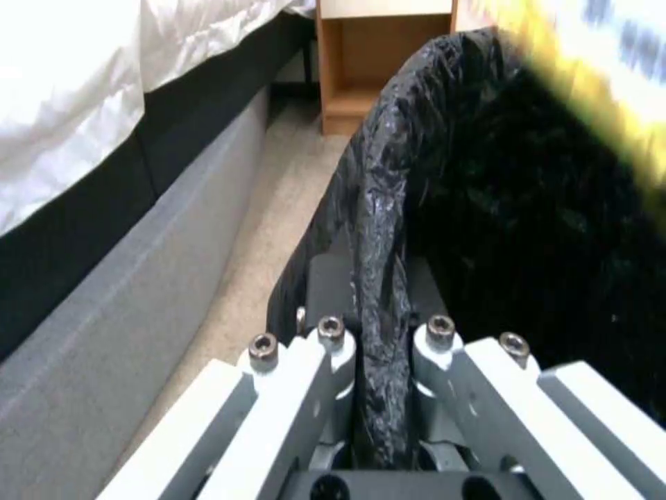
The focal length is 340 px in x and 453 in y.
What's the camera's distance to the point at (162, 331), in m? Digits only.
0.432
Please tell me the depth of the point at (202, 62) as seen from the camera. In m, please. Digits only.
0.527
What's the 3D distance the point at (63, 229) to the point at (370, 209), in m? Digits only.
0.334
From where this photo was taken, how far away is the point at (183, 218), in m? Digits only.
0.467
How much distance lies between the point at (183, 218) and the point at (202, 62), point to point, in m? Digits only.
0.195
